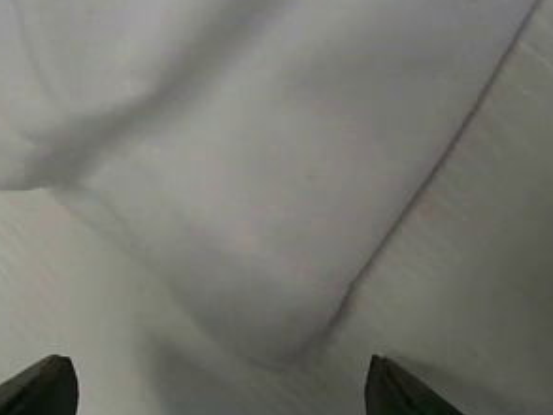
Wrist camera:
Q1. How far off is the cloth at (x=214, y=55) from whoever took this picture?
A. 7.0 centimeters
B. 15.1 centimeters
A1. B.

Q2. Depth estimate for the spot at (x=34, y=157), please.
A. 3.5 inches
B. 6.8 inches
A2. B.

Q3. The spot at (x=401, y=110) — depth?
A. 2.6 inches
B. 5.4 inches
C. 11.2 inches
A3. B.

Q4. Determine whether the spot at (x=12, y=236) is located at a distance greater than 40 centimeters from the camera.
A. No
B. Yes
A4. A.

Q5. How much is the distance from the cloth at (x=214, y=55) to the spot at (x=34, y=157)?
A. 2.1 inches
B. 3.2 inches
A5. A.

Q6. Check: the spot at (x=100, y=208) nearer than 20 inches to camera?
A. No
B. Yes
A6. B.

